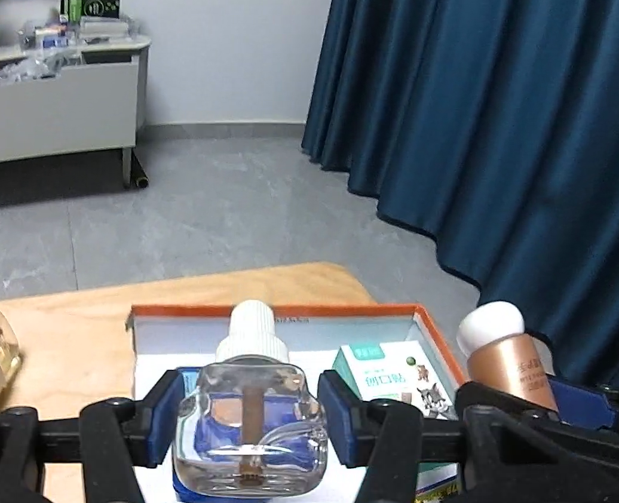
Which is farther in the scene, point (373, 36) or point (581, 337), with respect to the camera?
point (373, 36)

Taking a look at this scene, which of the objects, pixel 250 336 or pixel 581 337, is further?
pixel 581 337

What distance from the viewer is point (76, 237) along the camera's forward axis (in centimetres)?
105.1

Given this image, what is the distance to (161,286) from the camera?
38.9cm

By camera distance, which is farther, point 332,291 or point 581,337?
point 581,337

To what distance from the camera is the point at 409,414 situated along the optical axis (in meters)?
0.098

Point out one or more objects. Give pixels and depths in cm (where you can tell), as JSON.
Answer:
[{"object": "orange-rimmed box", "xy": [284, 309]}, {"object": "clear glass bottle", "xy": [251, 434]}, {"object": "blue curtain", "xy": [552, 81], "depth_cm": 92.1}, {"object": "pale green carton", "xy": [388, 377], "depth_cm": 31.1}]

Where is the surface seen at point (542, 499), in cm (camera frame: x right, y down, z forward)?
(3.9, 3.8, 5.6)

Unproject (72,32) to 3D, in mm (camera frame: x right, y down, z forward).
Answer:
(-672, -665, 1068)

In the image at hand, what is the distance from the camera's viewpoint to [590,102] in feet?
2.662

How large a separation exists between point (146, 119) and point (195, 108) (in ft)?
0.656

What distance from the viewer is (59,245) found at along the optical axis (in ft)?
3.308

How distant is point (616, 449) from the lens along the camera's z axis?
0.101 m

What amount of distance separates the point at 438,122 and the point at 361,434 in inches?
51.22

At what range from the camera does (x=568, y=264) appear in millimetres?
986

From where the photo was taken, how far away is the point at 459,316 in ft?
3.732

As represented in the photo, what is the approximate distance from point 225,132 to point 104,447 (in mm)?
1797

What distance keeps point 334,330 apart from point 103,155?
1413 millimetres
